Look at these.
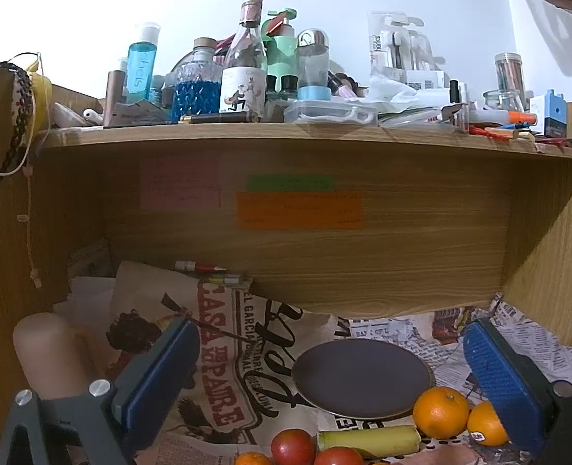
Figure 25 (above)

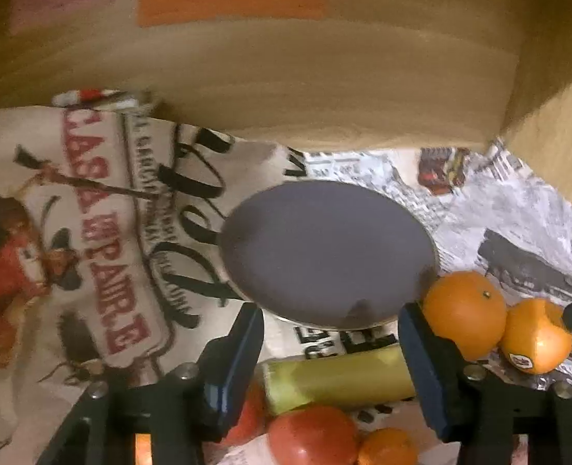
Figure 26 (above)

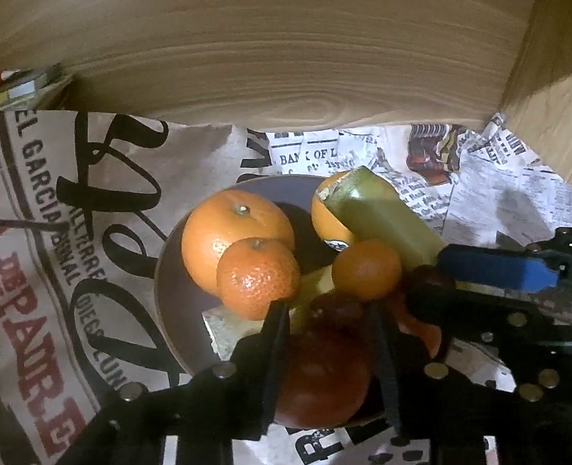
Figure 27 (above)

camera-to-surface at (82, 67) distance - 7.5 inches
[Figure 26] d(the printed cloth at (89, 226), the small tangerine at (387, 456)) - 11.1 inches
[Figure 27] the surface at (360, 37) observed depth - 9.8 inches
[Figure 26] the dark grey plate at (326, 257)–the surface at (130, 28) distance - 12.4 inches
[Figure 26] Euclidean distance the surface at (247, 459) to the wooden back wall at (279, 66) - 14.2 inches
